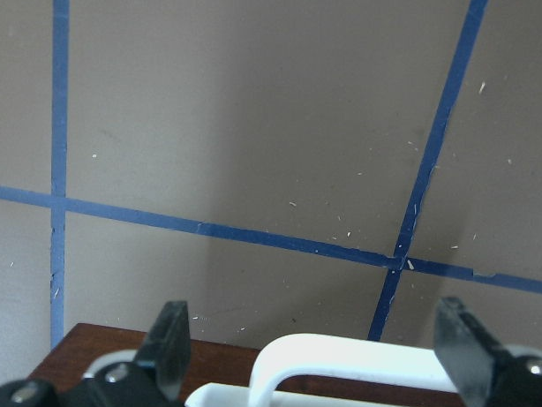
**Which one is more distant from the lens: point (55, 29) or point (166, 288)?**
The more distant is point (166, 288).

**Distance from camera to point (100, 269): does it exceed 0.12 m?**
yes

**Depth reading at point (480, 262)?**
About 0.285 m from the camera.

**How far is point (100, 269) to point (332, 162)?**
It's about 0.183 m.

**Point (55, 29) to point (480, 262), how far?**
Around 0.315 m.

**Can you tell how far point (229, 276) is from the camera?**
Somewhere near 0.299 m.

**Depth reading at point (332, 162)?**
Roughly 0.269 m.

**Tell me the distance between point (166, 288) and point (229, 276).**
0.047 m

